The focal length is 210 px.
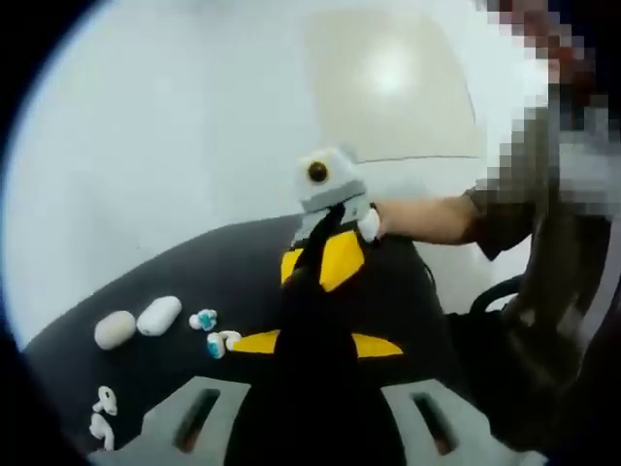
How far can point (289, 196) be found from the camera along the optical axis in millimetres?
746

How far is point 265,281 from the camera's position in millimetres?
234

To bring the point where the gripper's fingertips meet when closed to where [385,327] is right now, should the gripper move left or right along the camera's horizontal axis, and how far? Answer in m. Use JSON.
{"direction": "right", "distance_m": 0.050}

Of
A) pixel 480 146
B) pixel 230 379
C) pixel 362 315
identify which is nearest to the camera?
pixel 230 379

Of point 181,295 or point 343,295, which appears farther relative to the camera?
point 181,295

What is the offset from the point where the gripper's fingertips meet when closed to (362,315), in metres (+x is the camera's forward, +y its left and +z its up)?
(0.025, -0.038, -0.008)

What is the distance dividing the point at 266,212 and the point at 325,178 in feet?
1.965

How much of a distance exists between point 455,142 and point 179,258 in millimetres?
972

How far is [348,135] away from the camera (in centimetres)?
64.7

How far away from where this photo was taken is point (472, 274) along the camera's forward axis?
2.299 ft

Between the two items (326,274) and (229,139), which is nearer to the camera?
(326,274)

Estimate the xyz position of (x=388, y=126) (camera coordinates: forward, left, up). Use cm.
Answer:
(61.5, -25.2, 39.7)

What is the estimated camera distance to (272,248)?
366 millimetres

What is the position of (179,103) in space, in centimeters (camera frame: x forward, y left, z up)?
(55.1, 55.3, 54.9)

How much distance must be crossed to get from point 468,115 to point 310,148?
65.9 cm

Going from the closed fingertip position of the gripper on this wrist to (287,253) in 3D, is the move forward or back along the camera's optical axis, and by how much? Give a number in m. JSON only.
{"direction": "forward", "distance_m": 0.058}

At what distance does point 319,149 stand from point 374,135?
199 mm

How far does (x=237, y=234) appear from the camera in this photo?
0.567 m

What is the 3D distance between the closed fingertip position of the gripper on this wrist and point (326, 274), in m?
0.030

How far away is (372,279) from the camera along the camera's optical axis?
20.2cm

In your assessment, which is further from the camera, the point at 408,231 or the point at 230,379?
the point at 408,231

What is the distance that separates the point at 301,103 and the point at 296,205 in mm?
388

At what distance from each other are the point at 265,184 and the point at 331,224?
0.591 m

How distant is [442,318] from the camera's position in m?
0.123

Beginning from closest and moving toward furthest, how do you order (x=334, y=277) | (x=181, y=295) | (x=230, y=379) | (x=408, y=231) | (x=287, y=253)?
(x=230, y=379) < (x=334, y=277) < (x=287, y=253) < (x=181, y=295) < (x=408, y=231)

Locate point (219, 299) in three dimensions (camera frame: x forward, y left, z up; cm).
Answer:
(20.4, 10.8, -6.7)

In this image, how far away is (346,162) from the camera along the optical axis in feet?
0.693
